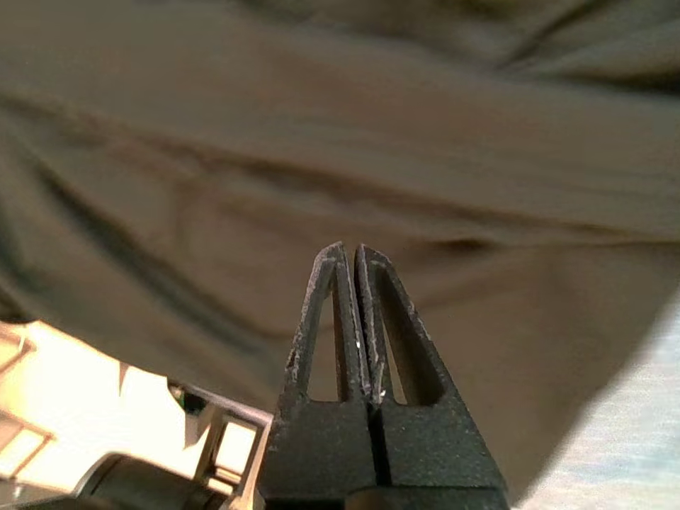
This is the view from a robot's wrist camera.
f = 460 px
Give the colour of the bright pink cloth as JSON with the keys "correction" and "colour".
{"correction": "The cloth is not bright pink.", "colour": "brown"}
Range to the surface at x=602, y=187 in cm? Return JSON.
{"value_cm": 18.3}
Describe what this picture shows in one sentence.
A black two-fingered gripper with its fingers together points towards a large piece of rumpled brown cloth, with a pale surface at the right and a brightly lit background at the lower left.
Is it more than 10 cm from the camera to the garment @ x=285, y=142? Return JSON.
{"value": true}
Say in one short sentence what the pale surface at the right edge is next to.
The pale surface is next to the brown cloth.
